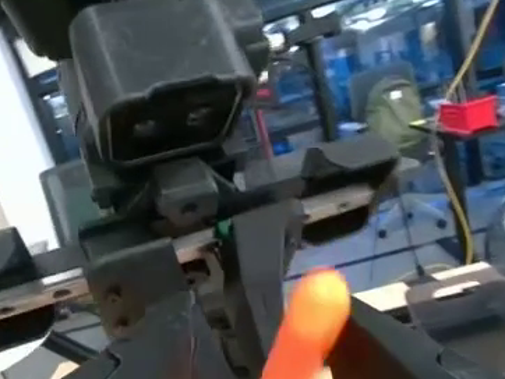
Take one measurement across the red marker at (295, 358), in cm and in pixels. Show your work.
Physical span ≈ 1.1 cm
Edges: (272, 348), (318, 368)
Span in the image = √((318 - 272)² + (368 - 348)²) = 50 px
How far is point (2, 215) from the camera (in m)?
0.508
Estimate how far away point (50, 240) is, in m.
3.003
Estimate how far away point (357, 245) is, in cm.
334.8
